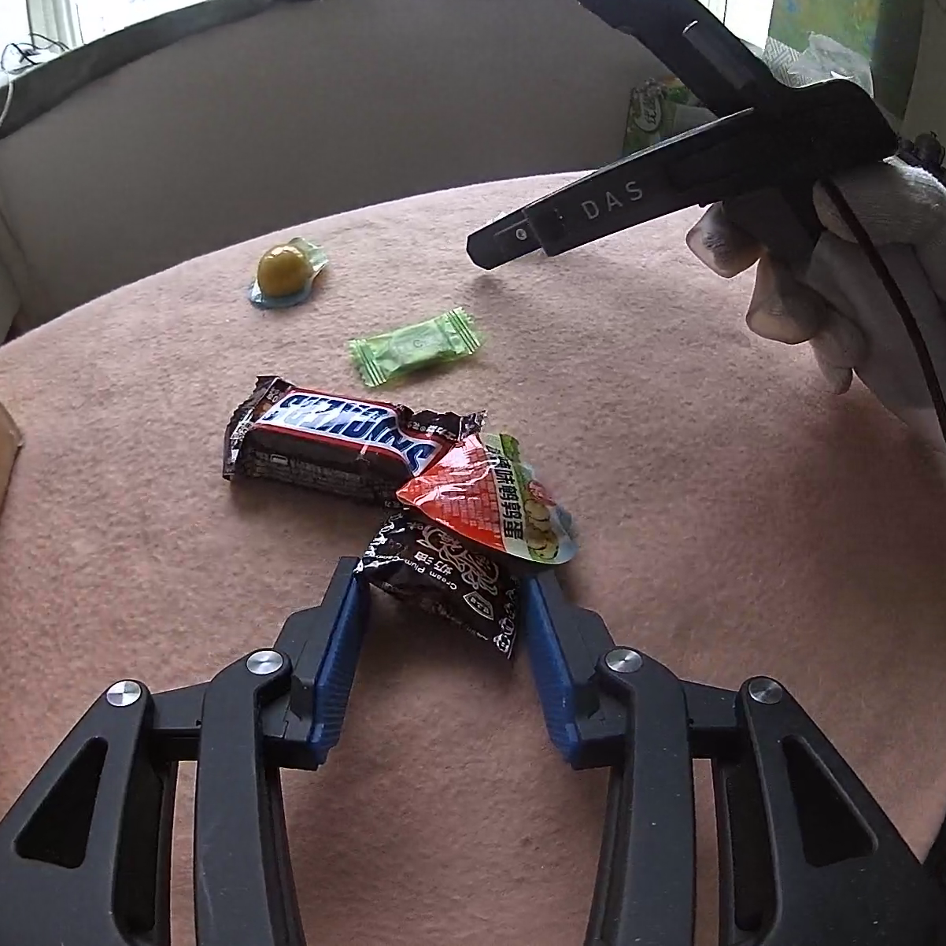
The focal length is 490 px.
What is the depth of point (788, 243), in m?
0.127
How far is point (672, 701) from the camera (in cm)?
6.4
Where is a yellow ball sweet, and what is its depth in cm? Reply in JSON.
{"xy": [285, 273], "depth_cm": 19.9}
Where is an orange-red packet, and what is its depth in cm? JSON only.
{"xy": [493, 505], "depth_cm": 11.6}
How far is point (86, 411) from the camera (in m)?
0.165
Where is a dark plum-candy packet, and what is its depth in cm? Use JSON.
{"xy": [445, 593], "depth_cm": 10.5}
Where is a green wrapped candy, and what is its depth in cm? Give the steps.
Location: (419, 343)
Opposite edges: (356, 366), (475, 326)
Apparent size = √((475 − 356)² + (366 − 326)²) = 126 px
Real size ≈ 4.8 cm
Depth = focal length × real size / apparent size = 490 × 4.8 / 126 = 18.7 cm
